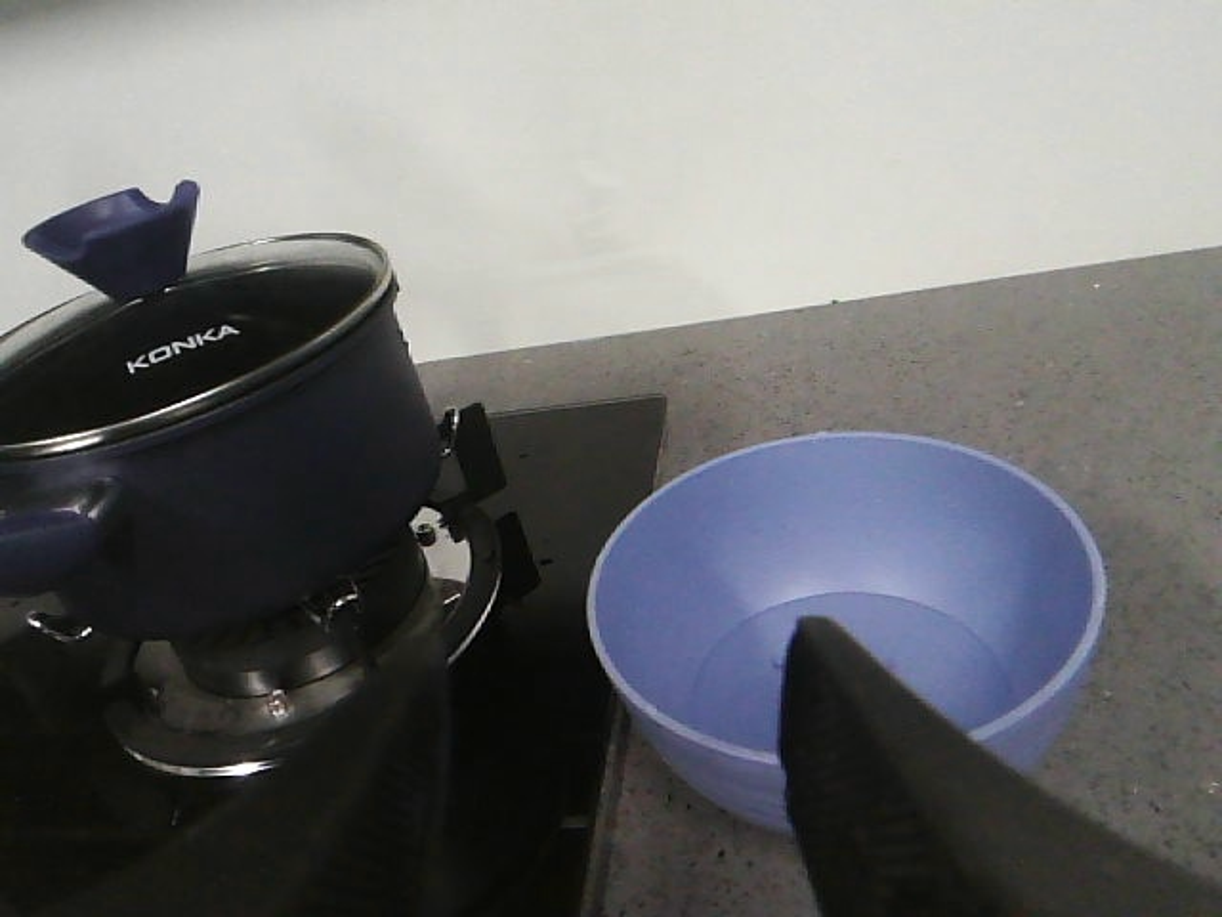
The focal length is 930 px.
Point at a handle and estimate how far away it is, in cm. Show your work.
Pixel: (125, 243)
Endpoints: (105, 195), (134, 296)
Span in pixels = √((134 - 105)² + (296 - 195)²) = 105 px
Physical span ≈ 3.9 cm
Depth = focal length · physical span / span in pixels = 930 · 3.9 / 105 = 34.5 cm
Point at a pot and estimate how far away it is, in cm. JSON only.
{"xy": [218, 430], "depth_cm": 29.9}
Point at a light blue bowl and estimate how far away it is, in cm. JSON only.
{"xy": [965, 574], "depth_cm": 33.0}
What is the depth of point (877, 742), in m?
0.084
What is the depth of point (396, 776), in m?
0.090
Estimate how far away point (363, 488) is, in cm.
34.2
